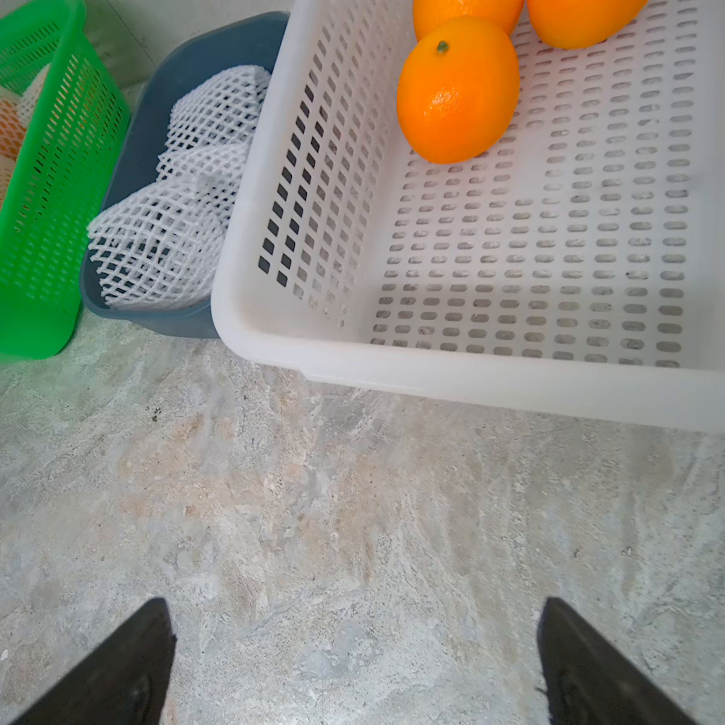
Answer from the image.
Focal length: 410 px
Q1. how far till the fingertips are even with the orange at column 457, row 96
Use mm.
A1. 227 millimetres

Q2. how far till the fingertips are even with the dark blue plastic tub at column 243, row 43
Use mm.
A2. 364 millimetres

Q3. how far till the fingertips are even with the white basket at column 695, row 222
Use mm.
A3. 174 millimetres

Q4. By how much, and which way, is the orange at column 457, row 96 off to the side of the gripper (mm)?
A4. right 63 millimetres

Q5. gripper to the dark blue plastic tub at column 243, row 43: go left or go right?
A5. left

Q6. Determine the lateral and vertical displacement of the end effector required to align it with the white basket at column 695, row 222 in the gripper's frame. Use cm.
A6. right 18.7 centimetres and up 6.2 centimetres

